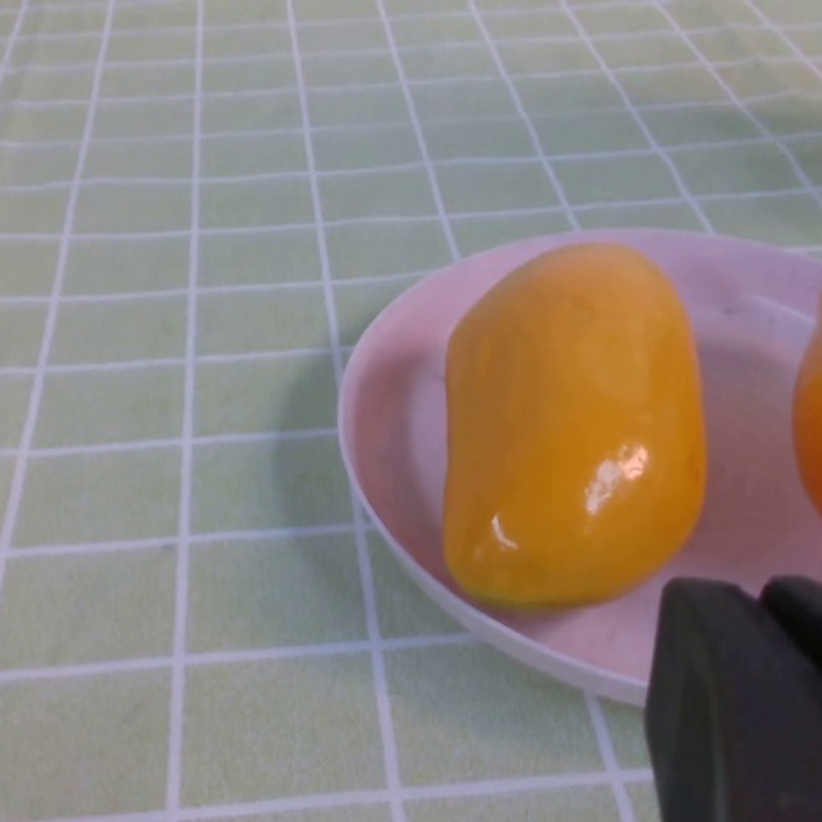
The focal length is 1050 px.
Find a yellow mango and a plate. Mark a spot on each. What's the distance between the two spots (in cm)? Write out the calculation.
Yellow mango: pixel (578, 455), depth ≈ 22.8 cm
Plate: pixel (749, 292), depth ≈ 34.9 cm
Gap across the image ≈ 9.8 cm
Depth gap = 34.9 − 22.8 = 12.1 cm
Distance = √(gap across the image² + depth gap²) = √(9.8² + 12.1²) = 15.6 cm
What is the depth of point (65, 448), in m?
0.316
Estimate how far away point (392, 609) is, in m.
0.268
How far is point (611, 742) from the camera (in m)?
0.238
